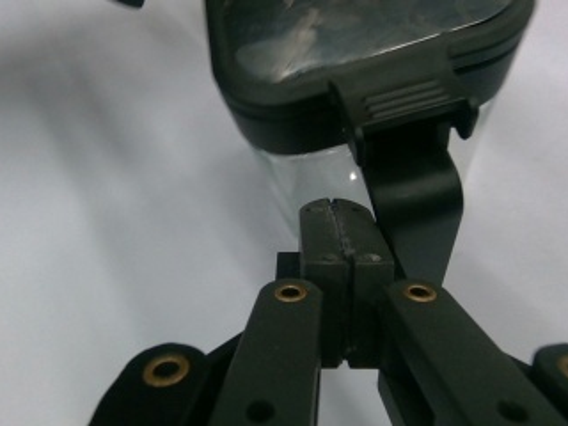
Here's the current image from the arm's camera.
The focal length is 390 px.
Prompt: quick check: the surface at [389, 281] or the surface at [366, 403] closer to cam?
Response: surface at [389, 281]

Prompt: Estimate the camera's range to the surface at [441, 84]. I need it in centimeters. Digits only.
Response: 8.2

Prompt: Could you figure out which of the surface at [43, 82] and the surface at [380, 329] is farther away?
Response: surface at [43, 82]

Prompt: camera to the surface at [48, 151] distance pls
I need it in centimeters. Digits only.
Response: 22.1

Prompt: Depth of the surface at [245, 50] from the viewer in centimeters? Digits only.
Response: 10.0

